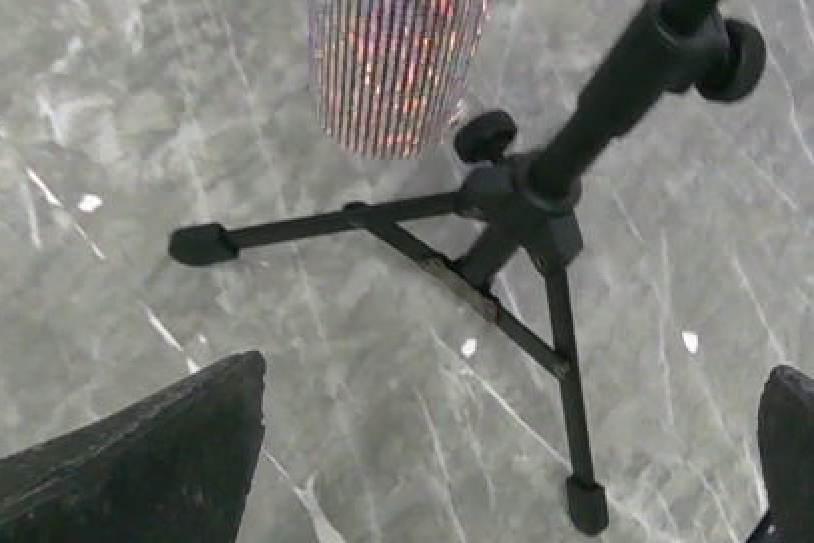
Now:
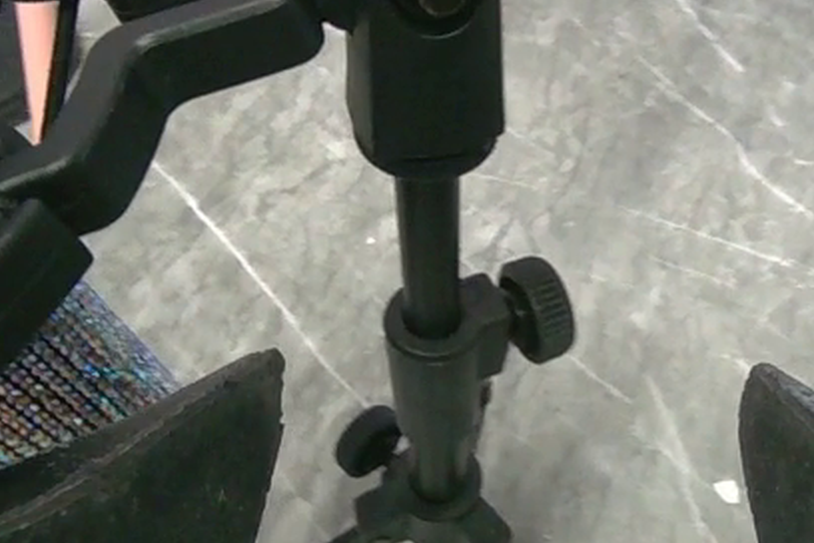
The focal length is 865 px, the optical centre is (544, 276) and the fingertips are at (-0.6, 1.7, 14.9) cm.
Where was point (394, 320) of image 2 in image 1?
[653, 6]
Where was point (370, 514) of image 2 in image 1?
[476, 184]
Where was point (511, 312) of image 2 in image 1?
[723, 54]
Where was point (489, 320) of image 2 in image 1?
[717, 43]
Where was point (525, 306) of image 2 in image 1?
[735, 54]
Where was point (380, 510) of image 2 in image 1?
[488, 184]
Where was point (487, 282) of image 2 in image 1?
[720, 20]
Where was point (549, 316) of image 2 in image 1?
[750, 69]
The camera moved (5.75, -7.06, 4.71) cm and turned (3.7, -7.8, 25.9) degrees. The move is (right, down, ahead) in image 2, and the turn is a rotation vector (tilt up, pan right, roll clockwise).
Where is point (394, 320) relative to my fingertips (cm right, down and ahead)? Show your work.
Match in image 1: (653, 6)
Lens distortion: small
With the camera's turn undone = (653, 6) rotated by (-3.7, 7.8, -25.9) degrees = (650, 14)
Parallax in y = 14 - 320 = -306 px
Pixels from centre = 14 - 276 = -262 px
Depth = (focal length * move down - pixels from centre * move ahead) / parallax = (865 * (-7.06) - (-262) * 4.71) / (-306) = (-6106.9 - (-1234.02)) / (-306) = -4872.88 / (-306) = 15.9 cm
Right of the camera = (x - centre x) * depth / focal length = (394 - 544) * 15.9 / 865 = -2.8 cm
Down from the camera = (y - centre y) * depth / focal length = (320 - 276) * 15.9 / 865 = 0.8 cm
Offset = (right, down, depth) - fingertips = (-2.8, 0.8, 15.9) - (-0.6, 1.7, 14.9) = (-2.2, -0.9, 1.0) cm
Would the fingertips close on that exact spot? maybe
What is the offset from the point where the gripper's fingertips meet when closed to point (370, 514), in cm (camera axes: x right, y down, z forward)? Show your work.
Match in image 1: (476, 184)
Lens distortion: small
With the camera's turn undone = (476, 184) rotated by (-3.7, 7.8, -25.9) degrees = (569, 251)
Parallax in y = 251 - 514 = -263 px
Pixels from centre = 251 - 276 = -25 px
Depth = (focal length * move down - pixels from centre * move ahead) / parallax = (865 * (-7.06) - (-25) * 4.71) / (-263) = (-6106.9 - (-117.75)) / (-263) = -5989.15 / (-263) = 22.8 cm
Right of the camera = (x - centre x) * depth / focal length = (370 - 544) * 22.8 / 865 = -4.6 cm
Down from the camera = (y - centre y) * depth / focal length = (514 - 276) * 22.8 / 865 = 6.3 cm
Offset = (right, down, depth) - fingertips = (-4.6, 6.3, 22.8) - (-0.6, 1.7, 14.9) = (-4.0, 4.6, 7.9) cm
Would the fingertips close on that exact spot? no
